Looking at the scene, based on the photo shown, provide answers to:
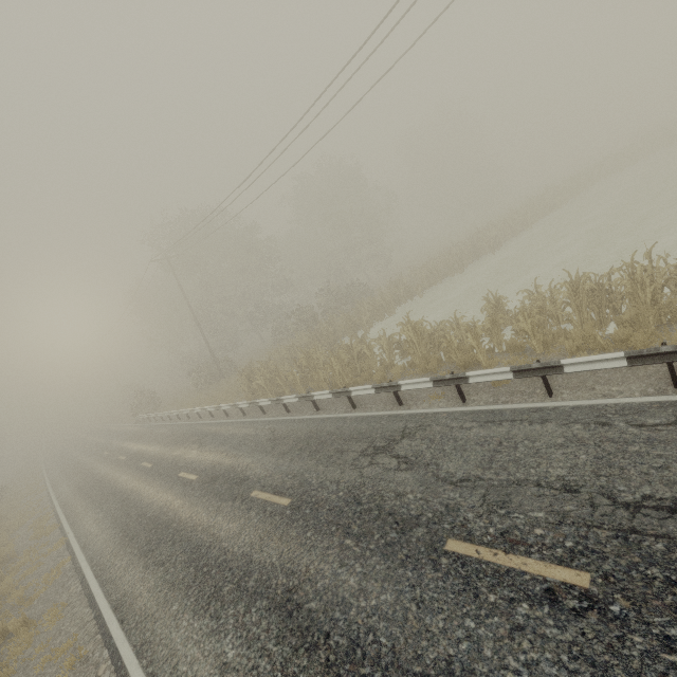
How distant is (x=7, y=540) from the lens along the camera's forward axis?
1731cm

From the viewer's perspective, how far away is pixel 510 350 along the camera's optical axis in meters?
9.87

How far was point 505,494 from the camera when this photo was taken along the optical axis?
5.31 metres

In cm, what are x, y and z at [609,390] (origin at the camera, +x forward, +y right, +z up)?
(663, 532, -103)

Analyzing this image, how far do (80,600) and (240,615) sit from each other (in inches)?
254

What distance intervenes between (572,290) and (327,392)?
7.90 metres

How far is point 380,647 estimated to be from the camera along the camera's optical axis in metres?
4.18

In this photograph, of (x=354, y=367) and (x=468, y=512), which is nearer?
(x=468, y=512)

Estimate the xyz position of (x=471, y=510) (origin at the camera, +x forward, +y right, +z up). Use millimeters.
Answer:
(5336, 2093, -2710)

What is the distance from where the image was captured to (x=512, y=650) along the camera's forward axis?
139 inches

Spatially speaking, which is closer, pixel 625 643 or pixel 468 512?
pixel 625 643

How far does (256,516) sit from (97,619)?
13.7 ft

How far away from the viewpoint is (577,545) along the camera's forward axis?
4.14 metres

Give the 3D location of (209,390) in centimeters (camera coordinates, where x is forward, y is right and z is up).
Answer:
(2897, -1100, -448)

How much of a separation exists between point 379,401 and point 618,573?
783 centimetres

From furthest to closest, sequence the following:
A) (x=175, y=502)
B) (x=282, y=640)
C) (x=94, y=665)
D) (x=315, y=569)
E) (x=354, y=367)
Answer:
(x=354, y=367) > (x=175, y=502) > (x=94, y=665) > (x=315, y=569) > (x=282, y=640)

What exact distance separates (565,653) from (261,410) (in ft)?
45.4

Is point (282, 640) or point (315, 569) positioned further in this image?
point (315, 569)

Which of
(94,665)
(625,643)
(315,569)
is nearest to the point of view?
(625,643)

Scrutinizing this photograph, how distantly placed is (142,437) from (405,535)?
2441cm

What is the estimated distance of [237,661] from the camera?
16.3 feet

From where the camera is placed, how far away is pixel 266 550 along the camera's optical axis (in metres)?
6.80

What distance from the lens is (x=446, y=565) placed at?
4.70 metres
